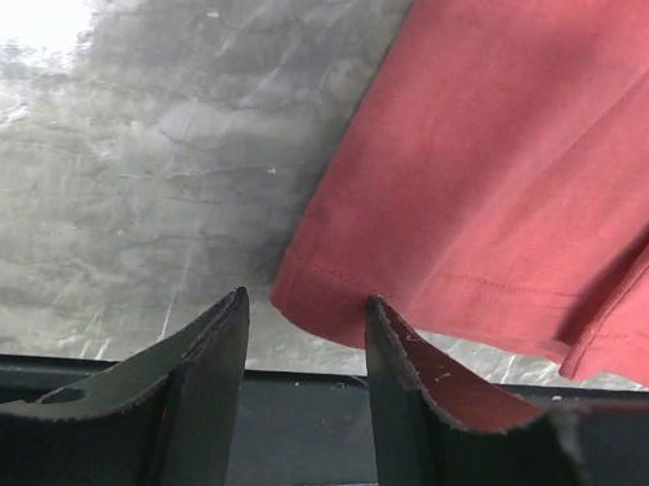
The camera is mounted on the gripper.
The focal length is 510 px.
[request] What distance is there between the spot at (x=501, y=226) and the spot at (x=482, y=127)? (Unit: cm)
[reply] approximately 3.8 cm
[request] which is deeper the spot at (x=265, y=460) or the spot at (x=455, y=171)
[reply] the spot at (x=265, y=460)
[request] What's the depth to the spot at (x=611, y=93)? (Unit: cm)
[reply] approximately 14.1 cm
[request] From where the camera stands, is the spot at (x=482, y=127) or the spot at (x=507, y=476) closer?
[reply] the spot at (x=507, y=476)
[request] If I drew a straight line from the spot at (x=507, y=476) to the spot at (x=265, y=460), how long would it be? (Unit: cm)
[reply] approximately 19.4 cm
